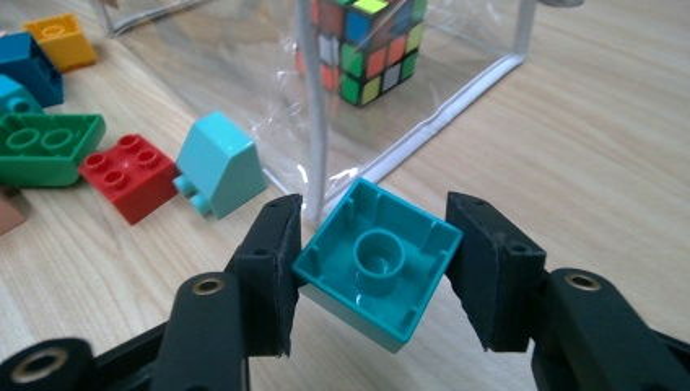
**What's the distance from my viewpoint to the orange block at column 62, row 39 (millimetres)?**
~226 mm

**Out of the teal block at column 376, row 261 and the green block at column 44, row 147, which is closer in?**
the teal block

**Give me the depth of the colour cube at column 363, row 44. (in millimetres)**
~186 mm

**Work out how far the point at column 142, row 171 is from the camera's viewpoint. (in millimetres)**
~162 mm

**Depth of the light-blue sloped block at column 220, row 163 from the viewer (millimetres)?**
~153 mm

